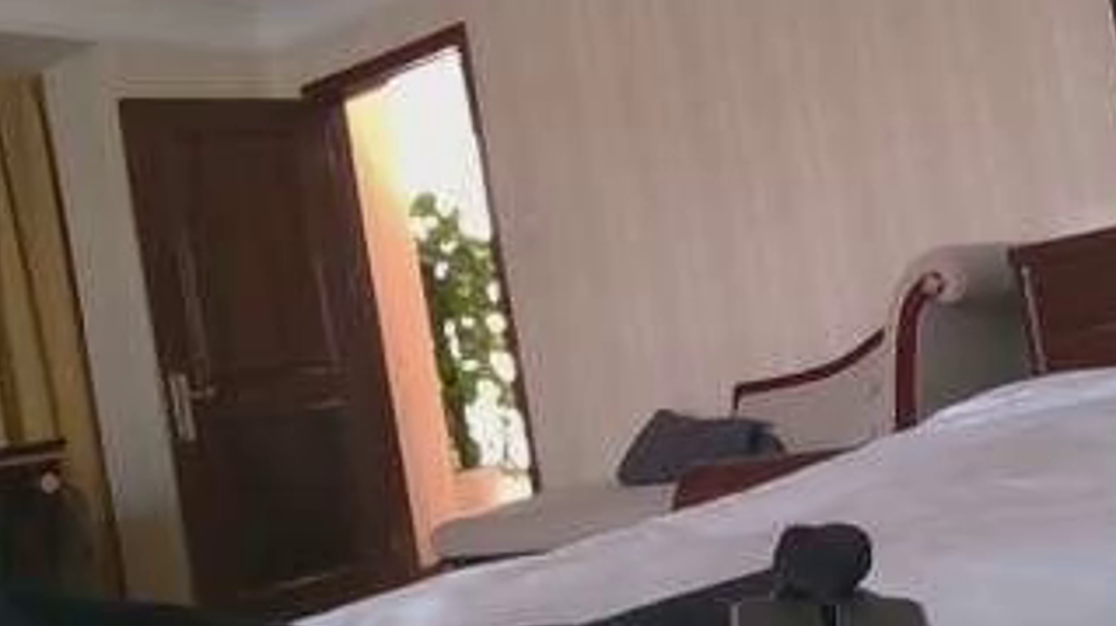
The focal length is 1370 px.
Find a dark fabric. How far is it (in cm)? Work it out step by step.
Location: (673, 438)
Opposite edges: (623, 457), (761, 421)
Apparent span = √((761 - 623)² + (457 - 421)²) = 143 px
Physical span ≈ 45.2 cm
Distance from the camera = focal length × physical span / apparent span = 1370 × 45.2 / 143 = 433.0 cm
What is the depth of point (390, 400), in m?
5.457
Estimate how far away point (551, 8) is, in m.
4.726
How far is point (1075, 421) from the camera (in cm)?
113.2
